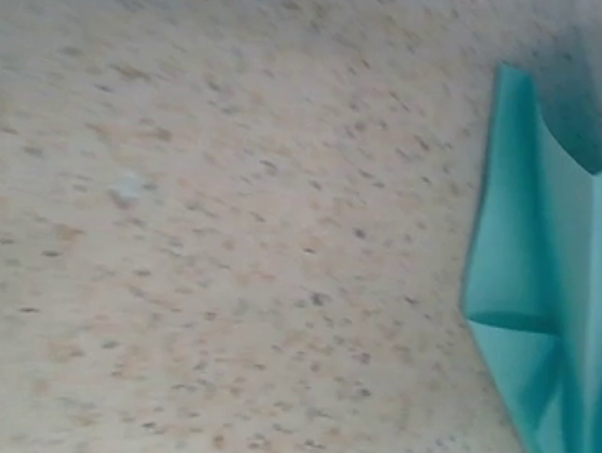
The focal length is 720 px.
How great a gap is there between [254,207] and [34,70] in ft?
0.245

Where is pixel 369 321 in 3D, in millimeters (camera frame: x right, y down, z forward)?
(23, 31, 246)

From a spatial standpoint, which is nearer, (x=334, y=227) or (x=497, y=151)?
(x=334, y=227)

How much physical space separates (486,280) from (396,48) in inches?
3.70

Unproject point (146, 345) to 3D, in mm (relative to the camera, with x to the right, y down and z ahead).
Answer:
(-43, 33, 203)

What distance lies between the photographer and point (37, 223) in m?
0.184

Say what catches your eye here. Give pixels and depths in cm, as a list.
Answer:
- paper plane (571,326): 26.8 cm

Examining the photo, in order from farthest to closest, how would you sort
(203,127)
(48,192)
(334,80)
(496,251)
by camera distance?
1. (496,251)
2. (334,80)
3. (203,127)
4. (48,192)

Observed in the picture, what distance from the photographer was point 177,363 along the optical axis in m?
0.209

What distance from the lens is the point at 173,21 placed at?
0.198 meters

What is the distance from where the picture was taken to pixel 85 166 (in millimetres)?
189

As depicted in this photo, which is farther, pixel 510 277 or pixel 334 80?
pixel 510 277

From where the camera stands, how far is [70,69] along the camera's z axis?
0.184 metres

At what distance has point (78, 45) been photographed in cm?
18.5

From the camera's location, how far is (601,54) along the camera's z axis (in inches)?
11.90

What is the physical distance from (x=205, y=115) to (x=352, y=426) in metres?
0.115

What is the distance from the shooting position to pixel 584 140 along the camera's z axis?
0.984ft

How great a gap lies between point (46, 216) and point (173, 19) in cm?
6.5
